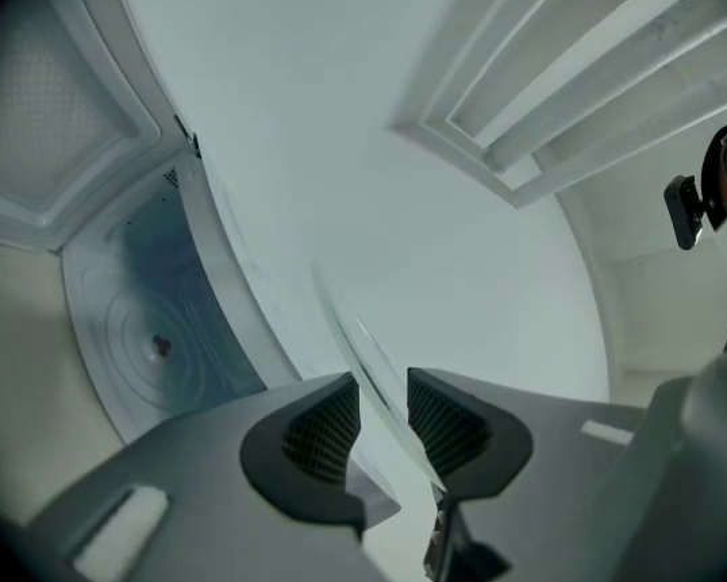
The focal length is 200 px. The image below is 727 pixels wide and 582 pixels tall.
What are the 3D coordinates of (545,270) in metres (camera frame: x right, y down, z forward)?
(0.813, -0.079, 0.707)

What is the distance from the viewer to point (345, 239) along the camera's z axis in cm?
52.8

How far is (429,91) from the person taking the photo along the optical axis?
493 millimetres

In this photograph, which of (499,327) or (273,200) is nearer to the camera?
(273,200)

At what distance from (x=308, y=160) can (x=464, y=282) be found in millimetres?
604

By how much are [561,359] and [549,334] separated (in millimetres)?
165

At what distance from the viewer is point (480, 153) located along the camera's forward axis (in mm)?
718

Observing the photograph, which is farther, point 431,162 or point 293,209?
point 431,162

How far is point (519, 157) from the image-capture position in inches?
23.45

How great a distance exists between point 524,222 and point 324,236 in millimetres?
867

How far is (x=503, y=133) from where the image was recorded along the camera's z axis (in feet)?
1.935

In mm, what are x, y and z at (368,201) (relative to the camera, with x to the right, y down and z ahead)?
(10, -259, 560)

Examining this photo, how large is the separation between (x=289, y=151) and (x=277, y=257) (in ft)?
1.046

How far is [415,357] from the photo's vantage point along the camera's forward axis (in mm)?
518

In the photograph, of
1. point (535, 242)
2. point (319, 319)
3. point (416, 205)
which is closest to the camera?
point (319, 319)

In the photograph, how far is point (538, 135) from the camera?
1.524ft

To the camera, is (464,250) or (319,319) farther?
(464,250)

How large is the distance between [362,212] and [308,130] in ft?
0.974

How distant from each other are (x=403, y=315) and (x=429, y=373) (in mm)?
437

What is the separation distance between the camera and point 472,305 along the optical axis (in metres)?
0.585

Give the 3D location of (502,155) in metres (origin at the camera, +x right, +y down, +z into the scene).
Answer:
(0.576, -0.573, 0.637)

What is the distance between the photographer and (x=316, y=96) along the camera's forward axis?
38.1 cm

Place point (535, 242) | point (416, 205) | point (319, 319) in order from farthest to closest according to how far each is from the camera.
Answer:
point (535, 242) > point (416, 205) > point (319, 319)
